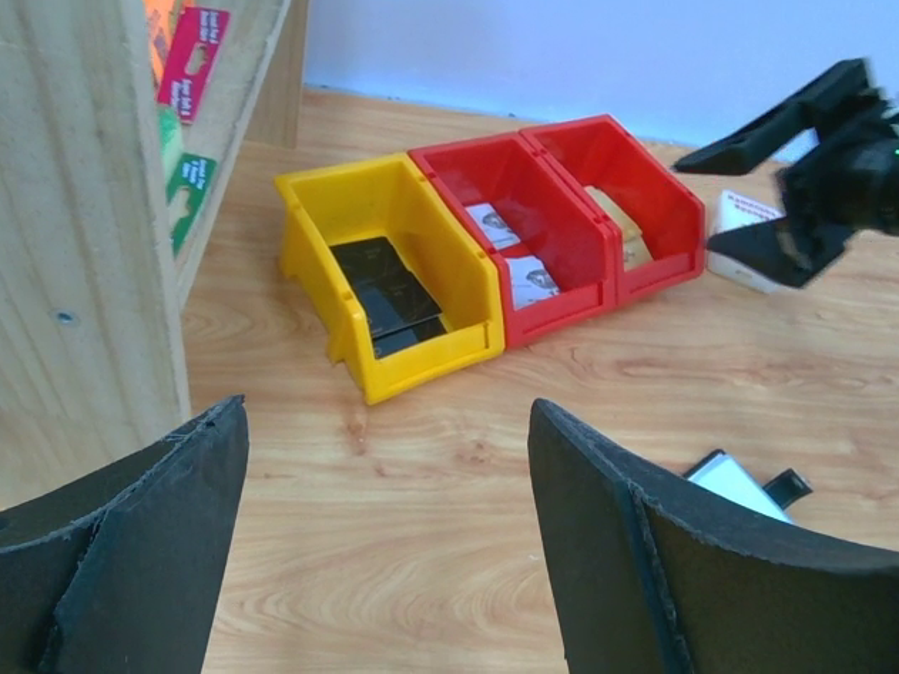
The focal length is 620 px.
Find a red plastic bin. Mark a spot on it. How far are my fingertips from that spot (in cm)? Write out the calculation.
Where the fingertips would meet: pixel (387, 410), depth ≈ 14.9 cm
Red plastic bin: pixel (485, 171), depth ≈ 56.8 cm
Forward = object depth - fingertip depth = 56.8 - 14.9 = 41.9 cm
Right of the fingertips ≈ 8.6 cm
Down from the fingertips ≈ -17.1 cm
Total distance = √(forward² + right² + down²) = √(41.9² + 8.6² + (-17.1)²) = 46.1 cm
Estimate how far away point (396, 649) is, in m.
0.36
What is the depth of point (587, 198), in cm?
52.3
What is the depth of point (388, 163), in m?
0.50
